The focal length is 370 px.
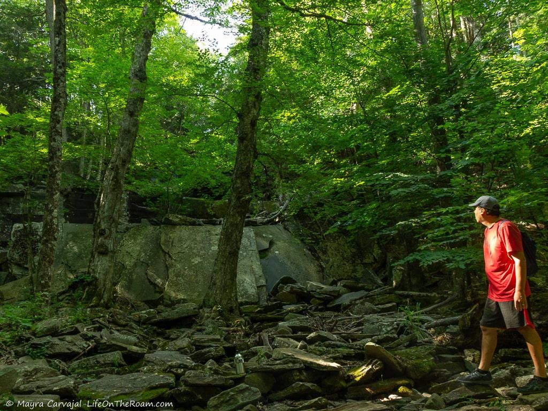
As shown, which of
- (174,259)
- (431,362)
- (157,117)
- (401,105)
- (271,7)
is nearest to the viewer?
(431,362)

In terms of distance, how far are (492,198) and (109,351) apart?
197 inches

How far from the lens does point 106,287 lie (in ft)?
25.9

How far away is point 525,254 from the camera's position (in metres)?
3.46

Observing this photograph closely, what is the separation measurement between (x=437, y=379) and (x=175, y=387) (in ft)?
9.78

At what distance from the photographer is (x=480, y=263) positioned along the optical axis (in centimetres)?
596

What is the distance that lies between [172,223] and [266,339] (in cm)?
584

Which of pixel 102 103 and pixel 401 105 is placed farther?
pixel 102 103

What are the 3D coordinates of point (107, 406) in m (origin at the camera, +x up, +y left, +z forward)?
(-1.73, 1.44, 3.22)

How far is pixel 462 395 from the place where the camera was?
3445mm

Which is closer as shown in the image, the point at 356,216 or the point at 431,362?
the point at 431,362

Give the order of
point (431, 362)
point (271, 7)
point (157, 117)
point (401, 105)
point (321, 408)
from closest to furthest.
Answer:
point (321, 408), point (431, 362), point (271, 7), point (401, 105), point (157, 117)

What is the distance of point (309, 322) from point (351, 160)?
601 centimetres

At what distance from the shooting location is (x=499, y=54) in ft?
26.1

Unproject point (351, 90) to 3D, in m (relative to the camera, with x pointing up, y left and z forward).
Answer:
(3.17, -2.14, 10.27)

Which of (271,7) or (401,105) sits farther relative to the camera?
(401,105)

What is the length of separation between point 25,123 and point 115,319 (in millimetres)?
6621

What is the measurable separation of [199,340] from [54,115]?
5.68 metres

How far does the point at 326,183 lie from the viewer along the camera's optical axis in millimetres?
8359

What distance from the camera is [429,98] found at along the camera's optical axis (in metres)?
7.59

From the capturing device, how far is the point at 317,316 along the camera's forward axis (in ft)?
23.7

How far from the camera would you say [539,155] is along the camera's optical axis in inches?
235

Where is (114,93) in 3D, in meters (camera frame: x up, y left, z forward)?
(3.16, 4.49, 10.52)
